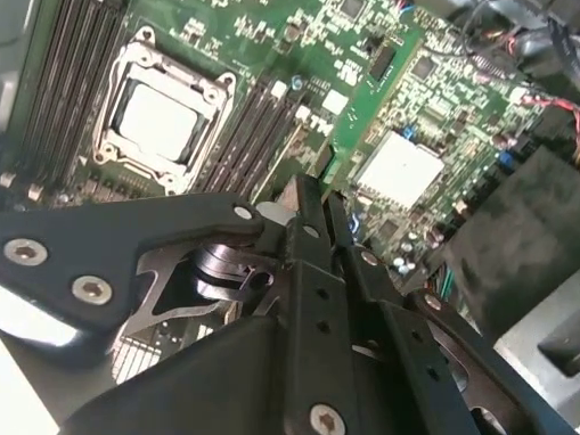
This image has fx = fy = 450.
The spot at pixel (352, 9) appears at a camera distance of 268 millimeters.
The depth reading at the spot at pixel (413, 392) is 80 millimeters.
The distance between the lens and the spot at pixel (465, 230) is 307 millimeters.
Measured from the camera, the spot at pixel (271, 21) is 272 millimeters away.
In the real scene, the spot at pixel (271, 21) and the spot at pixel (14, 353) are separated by 249 millimeters, point to point.
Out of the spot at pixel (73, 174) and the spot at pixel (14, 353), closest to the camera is the spot at pixel (14, 353).
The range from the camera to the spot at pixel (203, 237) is 106 millimeters.
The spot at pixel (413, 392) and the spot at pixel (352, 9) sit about 244 millimeters from each other.
